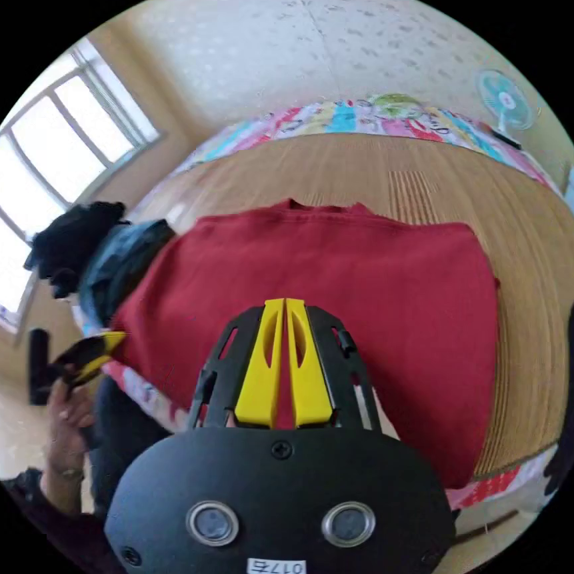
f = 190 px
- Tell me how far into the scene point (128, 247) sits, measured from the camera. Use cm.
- Around 29.5 cm
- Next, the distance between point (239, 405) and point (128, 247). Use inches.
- Around 16.0 in
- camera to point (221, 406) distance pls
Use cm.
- Around 5.6 cm
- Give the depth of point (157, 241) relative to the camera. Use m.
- Around 0.326 m
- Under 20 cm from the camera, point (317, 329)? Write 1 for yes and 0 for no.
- 1
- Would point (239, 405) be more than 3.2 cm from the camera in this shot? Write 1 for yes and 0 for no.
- 1
